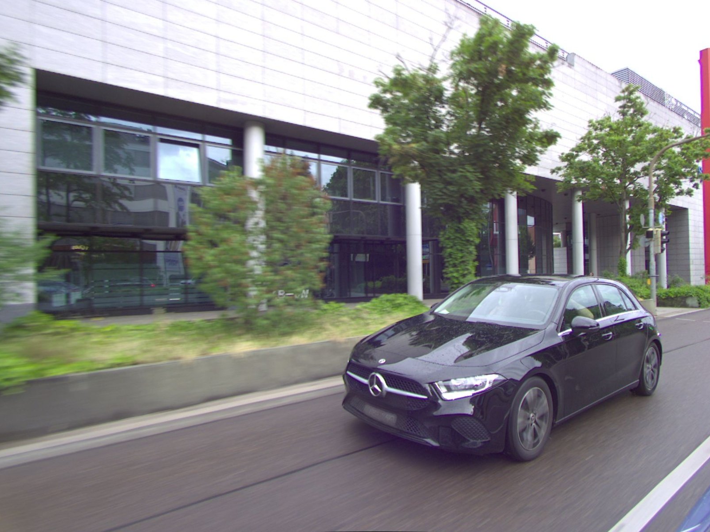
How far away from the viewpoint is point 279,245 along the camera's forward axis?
25.0 ft

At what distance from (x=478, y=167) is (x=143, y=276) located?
1201 centimetres

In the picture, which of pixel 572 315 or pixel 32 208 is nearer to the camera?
pixel 572 315

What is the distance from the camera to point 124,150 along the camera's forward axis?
1390 cm

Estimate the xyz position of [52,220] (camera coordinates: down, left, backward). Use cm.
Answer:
(-122, 829, -1254)

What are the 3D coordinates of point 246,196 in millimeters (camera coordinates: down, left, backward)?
(-1203, 1937, -7986)

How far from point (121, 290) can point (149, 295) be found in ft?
2.91

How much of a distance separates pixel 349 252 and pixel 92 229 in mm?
10551

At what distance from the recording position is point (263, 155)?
735 centimetres

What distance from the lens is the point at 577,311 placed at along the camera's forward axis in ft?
15.3

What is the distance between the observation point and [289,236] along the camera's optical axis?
7.46 meters

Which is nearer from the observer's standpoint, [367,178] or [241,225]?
[241,225]

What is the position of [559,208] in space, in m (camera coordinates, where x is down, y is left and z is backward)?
(-5.13, -18.86, -39.59)

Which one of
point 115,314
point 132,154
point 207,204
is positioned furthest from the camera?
point 115,314

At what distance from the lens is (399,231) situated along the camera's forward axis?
20070 mm

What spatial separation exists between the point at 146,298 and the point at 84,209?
4107 millimetres

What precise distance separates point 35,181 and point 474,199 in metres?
12.0

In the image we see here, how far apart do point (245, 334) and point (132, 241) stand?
10.3 meters

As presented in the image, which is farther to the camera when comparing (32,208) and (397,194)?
(397,194)

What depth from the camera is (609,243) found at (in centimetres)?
4483

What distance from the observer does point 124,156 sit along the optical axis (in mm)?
13894

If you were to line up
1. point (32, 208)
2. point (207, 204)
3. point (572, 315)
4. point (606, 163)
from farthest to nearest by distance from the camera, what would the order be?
point (606, 163), point (32, 208), point (207, 204), point (572, 315)

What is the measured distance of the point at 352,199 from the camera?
18453mm
